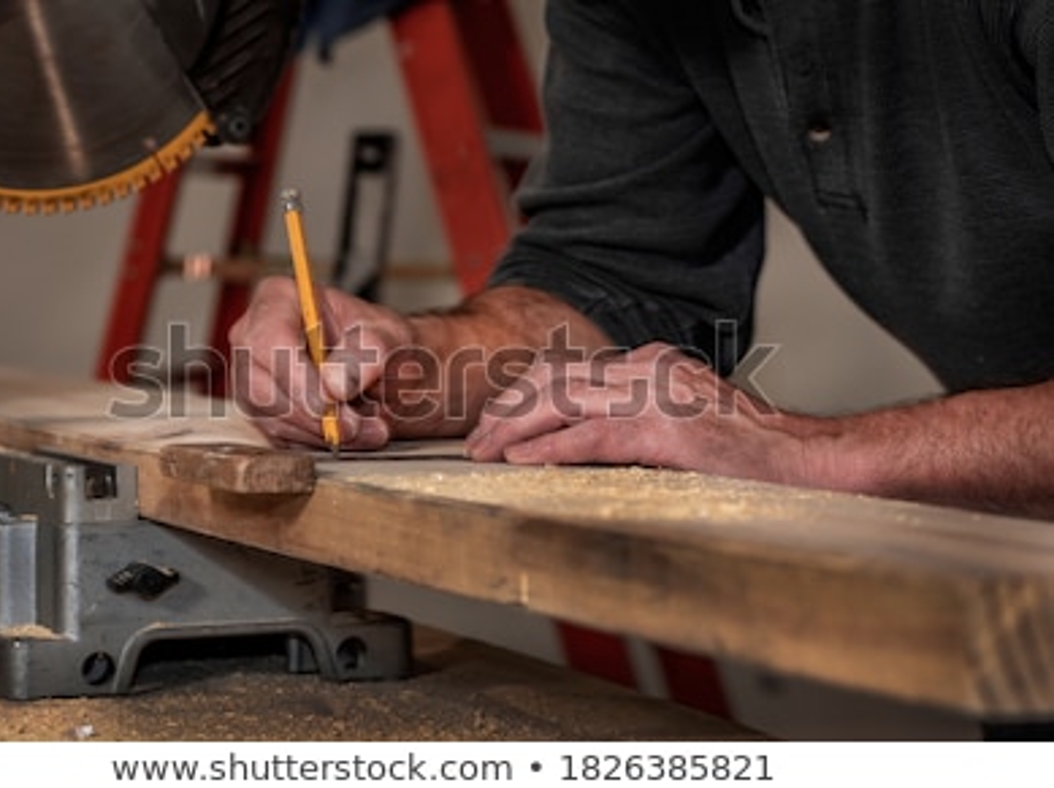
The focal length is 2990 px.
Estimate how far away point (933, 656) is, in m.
1.276
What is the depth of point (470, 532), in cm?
147.2
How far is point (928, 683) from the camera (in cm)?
127.8
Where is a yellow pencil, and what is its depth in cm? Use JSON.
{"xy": [310, 307], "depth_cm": 178.0}
